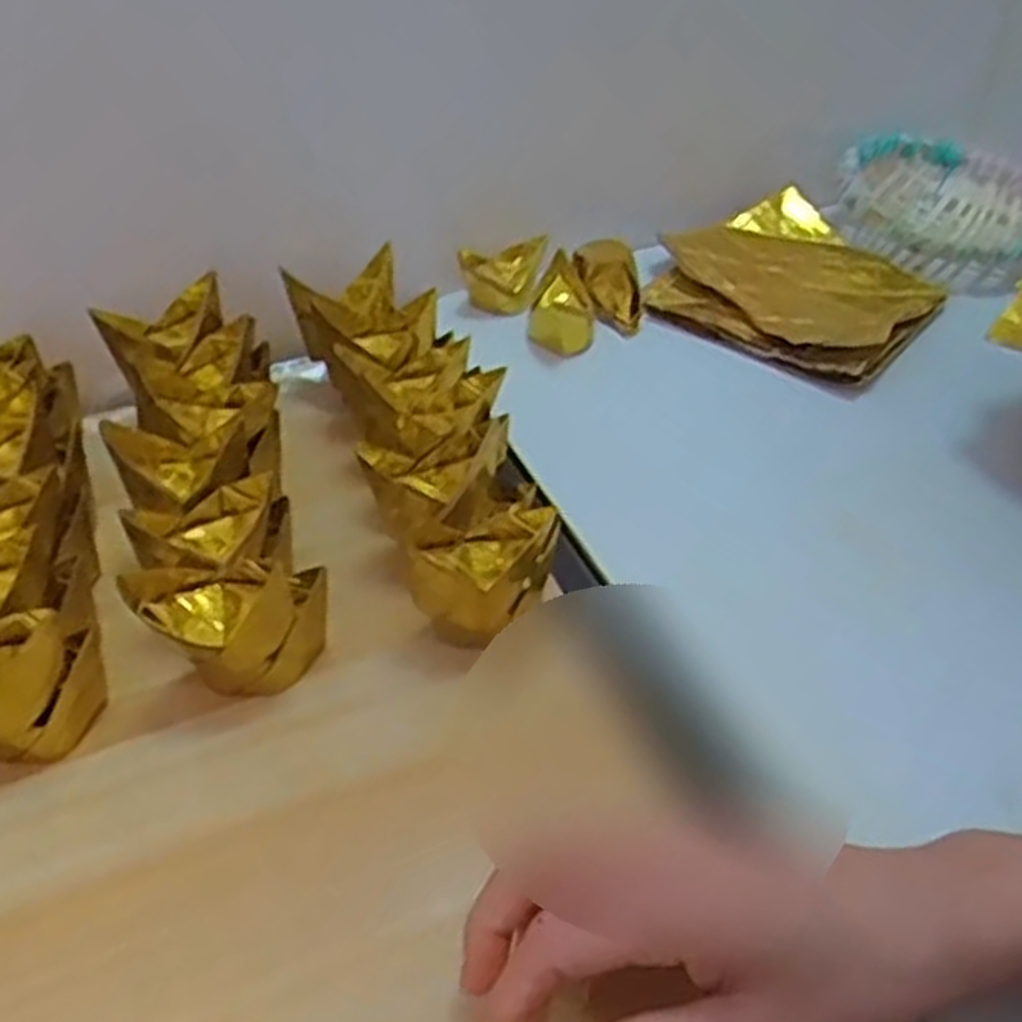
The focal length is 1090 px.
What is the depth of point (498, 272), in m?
0.581
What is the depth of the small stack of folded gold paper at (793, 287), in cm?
60.5
